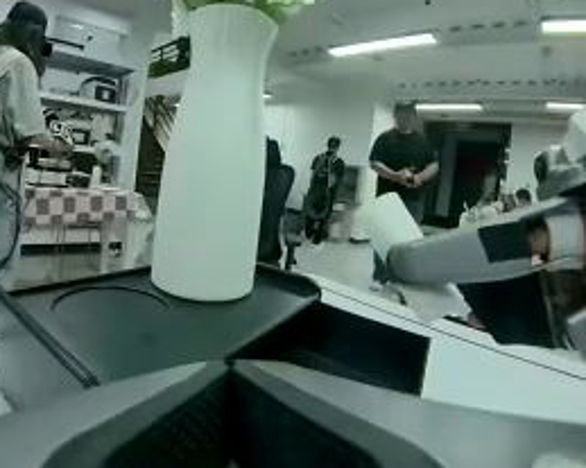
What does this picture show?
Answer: It shows a white vase on a dark tray in a busy indoor room, with a robot arm to the right and people in the background.
does the box near (132, 317) exceed 0.1 m in distance from the camera
(Y/N)
Answer: Y.
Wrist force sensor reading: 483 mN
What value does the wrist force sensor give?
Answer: The wrist force sensor reads 483 mN.
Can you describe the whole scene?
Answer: A tall white vase with greenery at its top stands on a dark tray, with the dark jaws of a gripper in the foreground. A robot arm reaches in from the right, and several people stand further back in the room. On the left there are shelves and a table with a checkered tablecloth, and bright strip lights hang overhead.
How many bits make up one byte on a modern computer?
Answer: Eight bits
